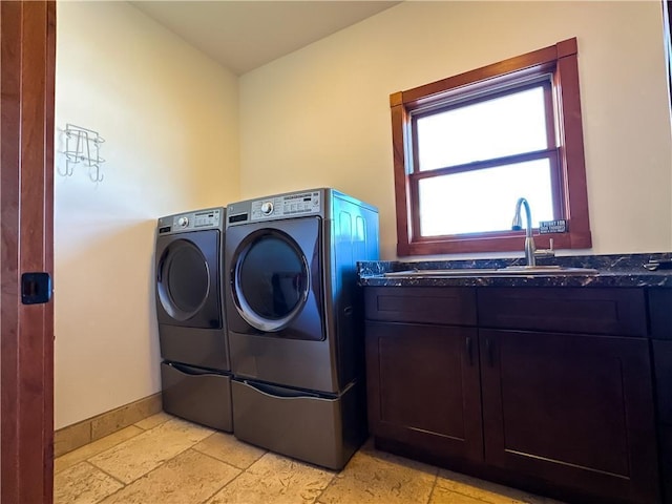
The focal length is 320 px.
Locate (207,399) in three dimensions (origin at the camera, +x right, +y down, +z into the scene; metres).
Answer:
(-0.76, 0.87, 1.86)

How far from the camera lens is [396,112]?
2176mm

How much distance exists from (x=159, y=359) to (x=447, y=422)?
1.82 meters

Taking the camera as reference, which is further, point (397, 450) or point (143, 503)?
point (397, 450)

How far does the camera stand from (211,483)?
1386 millimetres

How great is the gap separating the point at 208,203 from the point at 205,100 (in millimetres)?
853

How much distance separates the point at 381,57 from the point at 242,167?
1478 mm

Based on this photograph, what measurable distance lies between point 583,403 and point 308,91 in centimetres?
257

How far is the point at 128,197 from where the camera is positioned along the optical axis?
202 centimetres

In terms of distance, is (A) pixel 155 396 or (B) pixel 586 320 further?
(A) pixel 155 396

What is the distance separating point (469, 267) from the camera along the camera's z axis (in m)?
1.87

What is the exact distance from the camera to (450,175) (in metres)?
2.11

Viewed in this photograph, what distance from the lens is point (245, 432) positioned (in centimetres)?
168

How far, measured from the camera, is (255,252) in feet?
5.52

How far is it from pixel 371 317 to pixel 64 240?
5.54 ft

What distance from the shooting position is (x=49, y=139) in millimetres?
674

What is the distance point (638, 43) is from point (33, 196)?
248 centimetres

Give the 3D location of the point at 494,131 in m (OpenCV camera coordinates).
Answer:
(0.99, -0.76, 1.99)

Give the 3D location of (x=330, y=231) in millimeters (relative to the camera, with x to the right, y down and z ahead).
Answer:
(-27, -94, 1462)

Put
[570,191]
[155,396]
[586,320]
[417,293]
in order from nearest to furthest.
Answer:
[586,320] → [417,293] → [570,191] → [155,396]

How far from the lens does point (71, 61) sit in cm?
178

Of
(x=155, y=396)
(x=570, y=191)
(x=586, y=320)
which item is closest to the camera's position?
(x=586, y=320)

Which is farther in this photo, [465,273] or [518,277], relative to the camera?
[465,273]
